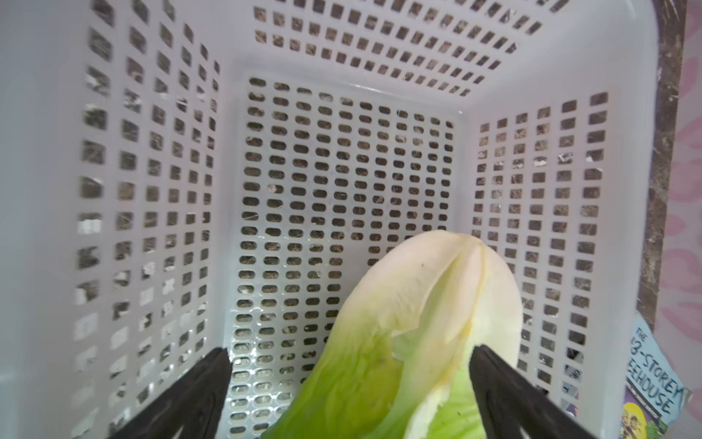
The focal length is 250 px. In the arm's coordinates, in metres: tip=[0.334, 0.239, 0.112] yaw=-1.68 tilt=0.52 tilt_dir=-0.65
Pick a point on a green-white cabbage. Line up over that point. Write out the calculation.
Green-white cabbage: pixel (410, 323)
Spot straight below the gripper: (310, 287)
Gap right in the image ≈ 0.047 m
Gap up in the image ≈ -0.005 m
Image right, in the arm's axes = (cos(yaw), sin(yaw)) = (cos(-1.68), sin(-1.68)) = (-0.109, -0.994)
Image up, in the arm's axes = (-sin(yaw), cos(yaw)) = (0.994, -0.109)
Move = gap right × image right + gap up × image up = 0.047 × (-0.109, -0.994) + (-0.005) × (0.994, -0.109) = (-0.010, -0.046) m
Goal = tip + move = (0.334, 0.239) + (-0.010, -0.046) = (0.324, 0.193) m
Distance to move = √((-0.010)² + (-0.046)²) = 0.047 m
Lined up before the move (within 0.02 m)? 0.047 ≥ 0.02, so no
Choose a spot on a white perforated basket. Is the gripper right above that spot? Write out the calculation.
White perforated basket: pixel (342, 152)
Spot straight below the gripper: (310, 287)
Gap right in the image ≈ 0.025 m
Gap up in the image ≈ 0.096 m
Image right, in the arm's axes = (cos(yaw), sin(yaw)) = (cos(-1.68), sin(-1.68)) = (-0.109, -0.994)
Image up, in the arm's axes = (-sin(yaw), cos(yaw)) = (0.994, -0.109)
Move = gap right × image right + gap up × image up = 0.025 × (-0.109, -0.994) + 0.096 × (0.994, -0.109) = (0.093, -0.035) m
Goal = tip + move = (0.334, 0.239) + (0.093, -0.035) = (0.427, 0.204) m
Distance to move = √(0.093² + (-0.035)²) = 0.099 m
Lined up (within 0.02 m)? 0.099 ≥ 0.02, so no
